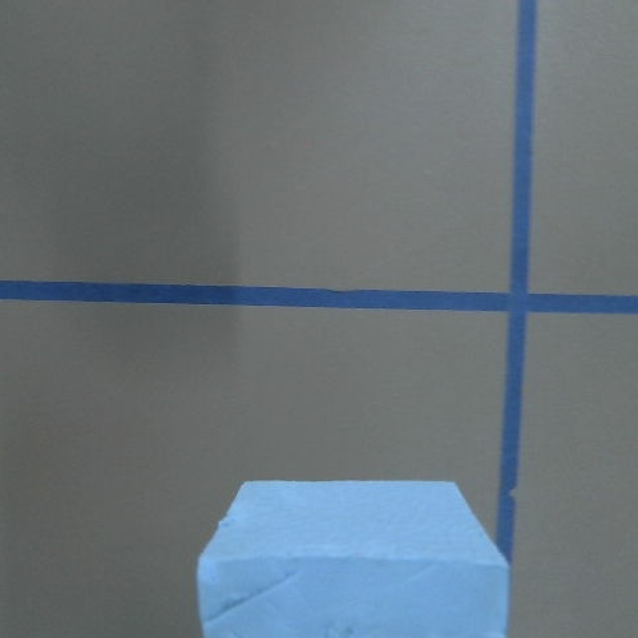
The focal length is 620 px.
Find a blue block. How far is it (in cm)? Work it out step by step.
Pixel: (334, 558)
Endpoints: (200, 559), (503, 559)
Apparent size = 503 - 200 = 303 px
Physical size ≈ 5.6 cm
Distance = focal length × physical size / apparent size = 620 × 5.6 / 303 = 11.5 cm
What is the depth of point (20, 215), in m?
0.32
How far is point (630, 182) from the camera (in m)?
0.32
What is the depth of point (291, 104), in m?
0.32
